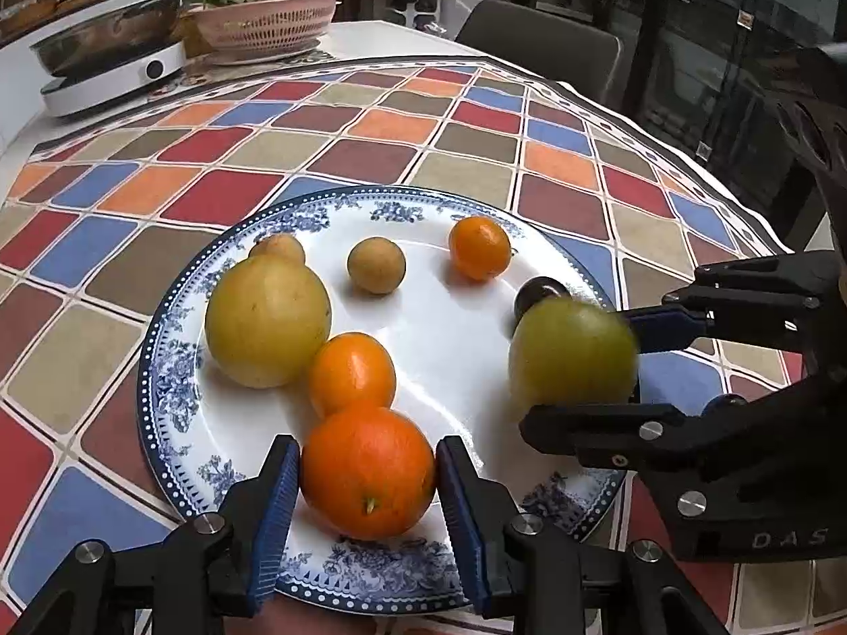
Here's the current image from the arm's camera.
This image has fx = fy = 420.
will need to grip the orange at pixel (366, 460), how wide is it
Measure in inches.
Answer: 1.5
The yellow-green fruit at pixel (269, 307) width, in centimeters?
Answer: 4.3
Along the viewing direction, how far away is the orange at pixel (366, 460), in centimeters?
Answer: 10.4
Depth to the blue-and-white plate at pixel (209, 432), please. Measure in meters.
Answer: 0.144
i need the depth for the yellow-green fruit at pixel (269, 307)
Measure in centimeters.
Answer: 13.7
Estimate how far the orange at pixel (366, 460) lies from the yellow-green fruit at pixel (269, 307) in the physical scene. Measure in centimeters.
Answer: 6.2
